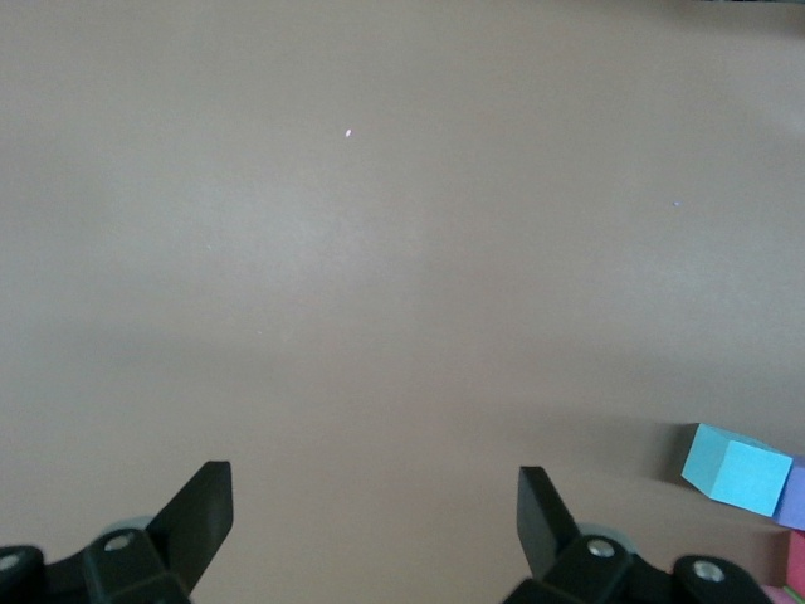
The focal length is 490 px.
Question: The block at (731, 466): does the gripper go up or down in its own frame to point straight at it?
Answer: down

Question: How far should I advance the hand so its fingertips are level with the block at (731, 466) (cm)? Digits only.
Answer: 28.0

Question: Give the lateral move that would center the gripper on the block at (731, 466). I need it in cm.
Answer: right: 31.4

